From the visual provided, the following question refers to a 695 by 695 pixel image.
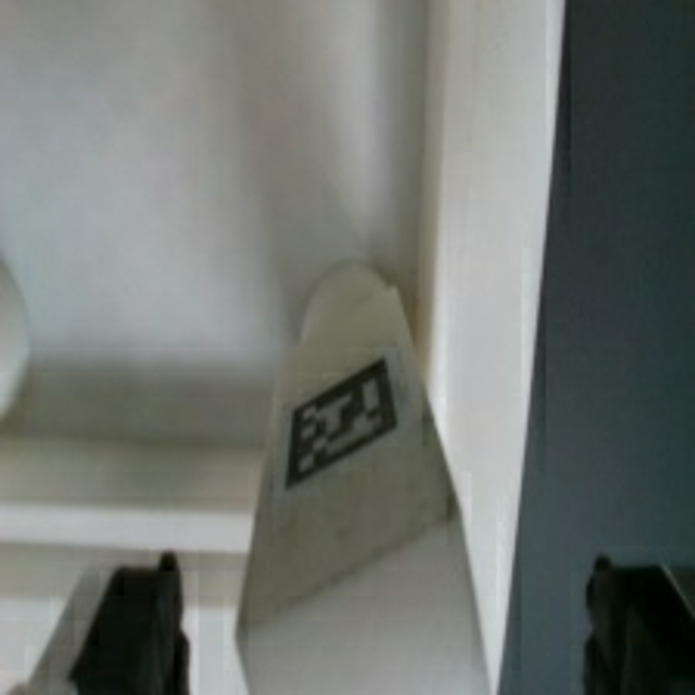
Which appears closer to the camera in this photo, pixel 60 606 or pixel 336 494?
pixel 336 494

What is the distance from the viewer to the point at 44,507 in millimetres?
134

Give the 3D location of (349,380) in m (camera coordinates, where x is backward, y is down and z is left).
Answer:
(-0.103, 0.005, 0.001)

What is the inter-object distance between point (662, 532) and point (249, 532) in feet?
0.467

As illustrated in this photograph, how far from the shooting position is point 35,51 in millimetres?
137

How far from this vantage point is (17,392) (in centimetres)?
15.0

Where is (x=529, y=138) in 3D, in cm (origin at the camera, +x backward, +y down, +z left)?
(-11.9, -2.8, -4.3)

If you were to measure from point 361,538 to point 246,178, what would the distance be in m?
0.093

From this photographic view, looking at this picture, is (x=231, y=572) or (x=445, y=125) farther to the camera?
(x=231, y=572)

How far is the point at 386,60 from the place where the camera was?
14.0 centimetres

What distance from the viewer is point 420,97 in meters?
0.142

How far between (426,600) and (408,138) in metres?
0.095

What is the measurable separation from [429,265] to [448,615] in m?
0.074

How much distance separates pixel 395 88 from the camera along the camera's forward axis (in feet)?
0.464

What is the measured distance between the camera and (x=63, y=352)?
15.2 cm

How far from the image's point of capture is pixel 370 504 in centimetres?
7.4

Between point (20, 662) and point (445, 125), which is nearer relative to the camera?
point (445, 125)

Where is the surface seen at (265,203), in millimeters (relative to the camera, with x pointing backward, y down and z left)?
(-146, -23, 26)

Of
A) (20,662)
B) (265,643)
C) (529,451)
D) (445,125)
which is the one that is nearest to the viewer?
(265,643)

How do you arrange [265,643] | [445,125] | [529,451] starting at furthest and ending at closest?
[529,451]
[445,125]
[265,643]

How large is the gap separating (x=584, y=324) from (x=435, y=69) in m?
0.071

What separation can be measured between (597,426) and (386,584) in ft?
0.412

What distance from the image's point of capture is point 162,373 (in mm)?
154
